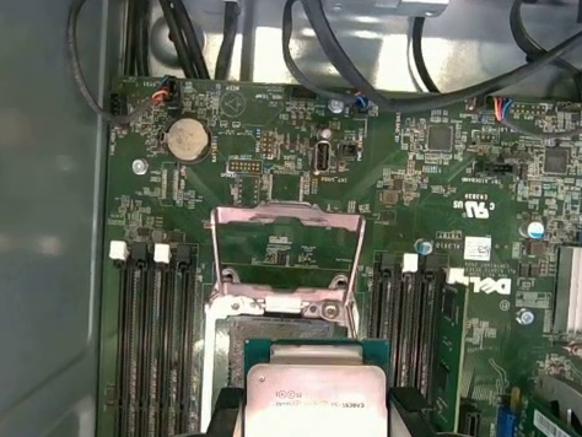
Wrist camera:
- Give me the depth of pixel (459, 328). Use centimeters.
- 21 cm from the camera.
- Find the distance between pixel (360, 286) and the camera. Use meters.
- Looks like 0.24 m.
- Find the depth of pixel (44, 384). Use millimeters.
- It's about 195 mm away.
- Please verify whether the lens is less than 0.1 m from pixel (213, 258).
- No
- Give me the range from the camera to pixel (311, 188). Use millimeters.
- The depth is 241 mm.
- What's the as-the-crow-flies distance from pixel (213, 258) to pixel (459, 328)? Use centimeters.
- approx 12 cm
